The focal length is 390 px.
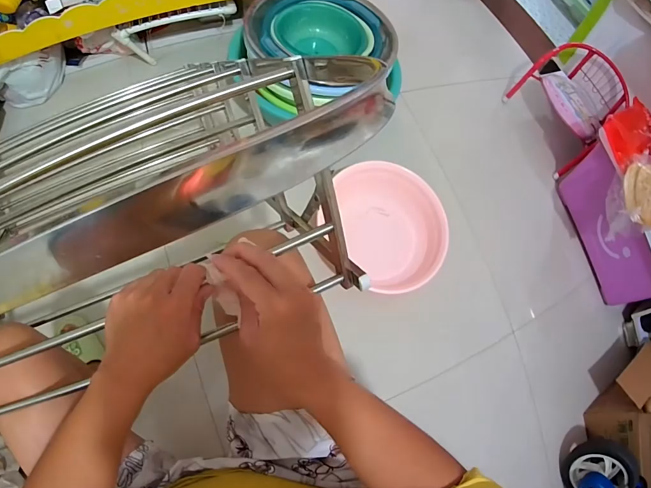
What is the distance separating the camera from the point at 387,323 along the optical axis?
986mm

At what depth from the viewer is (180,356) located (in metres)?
0.307

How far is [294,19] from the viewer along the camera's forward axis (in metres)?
0.863

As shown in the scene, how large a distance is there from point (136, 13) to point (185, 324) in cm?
93.5

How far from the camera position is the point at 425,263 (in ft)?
3.193

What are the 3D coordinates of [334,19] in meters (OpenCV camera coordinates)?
(0.044, -0.566, 0.883)

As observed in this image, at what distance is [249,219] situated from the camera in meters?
0.955

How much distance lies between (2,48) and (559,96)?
1733 mm

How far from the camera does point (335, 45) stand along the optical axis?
0.930m

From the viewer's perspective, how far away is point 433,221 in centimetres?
95.6

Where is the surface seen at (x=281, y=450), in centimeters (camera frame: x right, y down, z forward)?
(-3.9, 22.5, 38.2)

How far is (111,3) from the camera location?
0.742 meters

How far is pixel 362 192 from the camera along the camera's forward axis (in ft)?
3.233

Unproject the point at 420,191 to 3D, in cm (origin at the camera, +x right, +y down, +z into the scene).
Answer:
(24.1, -12.7, 95.7)
